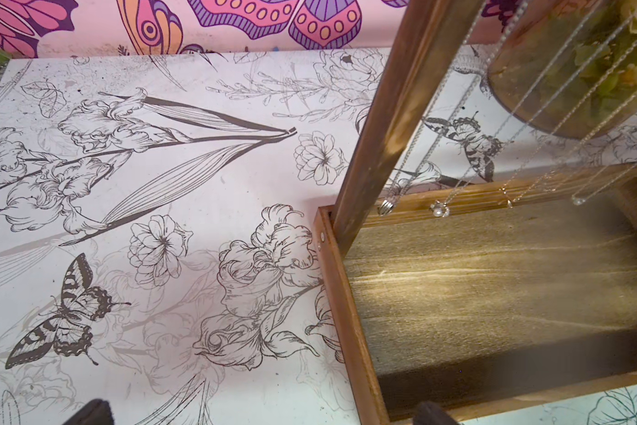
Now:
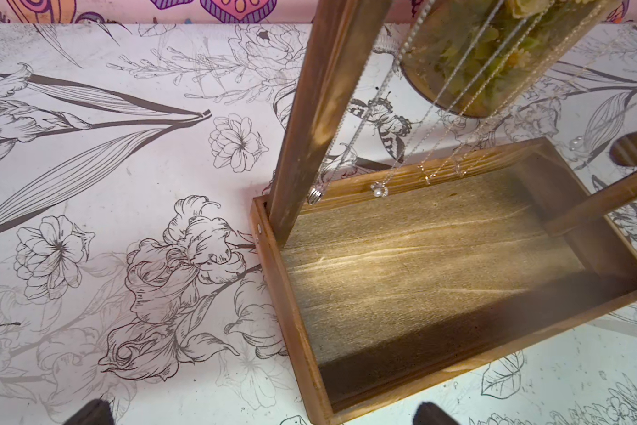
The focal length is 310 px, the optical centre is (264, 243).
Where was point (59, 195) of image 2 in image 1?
[165, 198]
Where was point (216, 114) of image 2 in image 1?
[301, 131]
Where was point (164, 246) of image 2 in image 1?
[251, 248]
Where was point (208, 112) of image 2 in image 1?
[294, 129]
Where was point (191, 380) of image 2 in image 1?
[273, 373]
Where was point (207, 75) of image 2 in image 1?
[293, 96]
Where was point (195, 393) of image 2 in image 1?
[277, 385]
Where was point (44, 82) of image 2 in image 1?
[156, 103]
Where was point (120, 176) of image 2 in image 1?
[215, 184]
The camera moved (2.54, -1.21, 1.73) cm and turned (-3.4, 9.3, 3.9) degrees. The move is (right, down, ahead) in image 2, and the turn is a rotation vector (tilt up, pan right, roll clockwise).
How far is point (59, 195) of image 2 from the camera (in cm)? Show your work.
Same point in image 1: (165, 198)
Lens distortion: small
Corrected for the turn = (165, 198) rotated by (3.4, -9.3, -3.9) degrees = (101, 184)
Disparity in x = 101 - 59 = 42 px
Pixels from centre = 101 - 264 = -163 px
Depth = (focal length * move right - pixels from centre * move ahead) / disparity = (310 * 2.54 - (-163) * 1.73) / 42 = (787.4 - (-281.99)) / 42 = 1069.39 / 42 = 25.5 cm
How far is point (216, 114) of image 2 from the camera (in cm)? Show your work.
Same point in image 1: (301, 131)
Lens distortion: small, but non-square pixels can throw off triangulation
Depth by eye: about 30.9 cm
